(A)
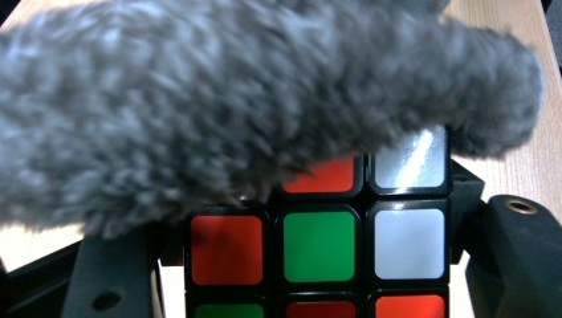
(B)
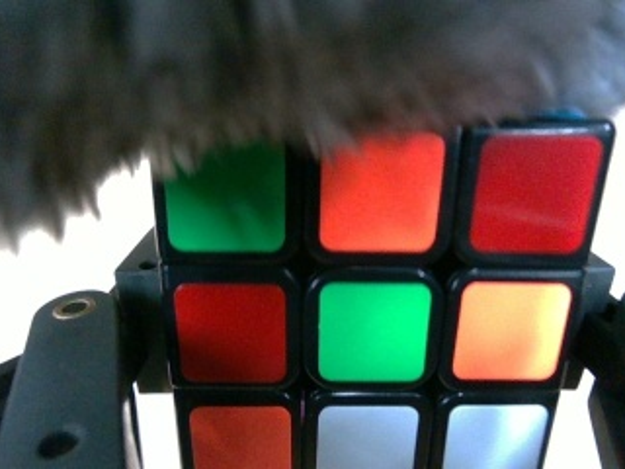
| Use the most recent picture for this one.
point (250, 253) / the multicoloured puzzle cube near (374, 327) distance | 2 cm |
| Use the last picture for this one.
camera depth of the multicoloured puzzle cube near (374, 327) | 7 cm |
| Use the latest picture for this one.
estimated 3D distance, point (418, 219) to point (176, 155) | 4 cm |
